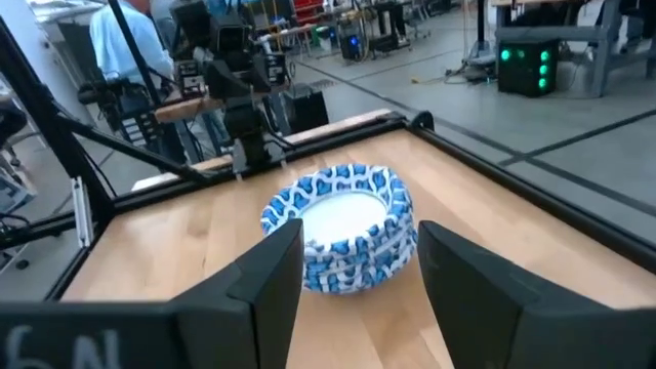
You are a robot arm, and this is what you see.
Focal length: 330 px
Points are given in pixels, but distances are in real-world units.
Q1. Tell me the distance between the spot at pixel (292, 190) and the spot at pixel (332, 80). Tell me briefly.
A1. roughly 212.6 inches

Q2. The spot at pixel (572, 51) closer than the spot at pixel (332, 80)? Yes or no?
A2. Yes.

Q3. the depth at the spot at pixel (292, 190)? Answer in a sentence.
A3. It's about 18.8 inches away.

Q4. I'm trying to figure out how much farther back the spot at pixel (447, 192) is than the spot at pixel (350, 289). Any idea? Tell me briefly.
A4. Around 8.1 inches, I think.

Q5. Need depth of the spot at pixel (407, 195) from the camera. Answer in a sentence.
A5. It's about 15.6 inches away.

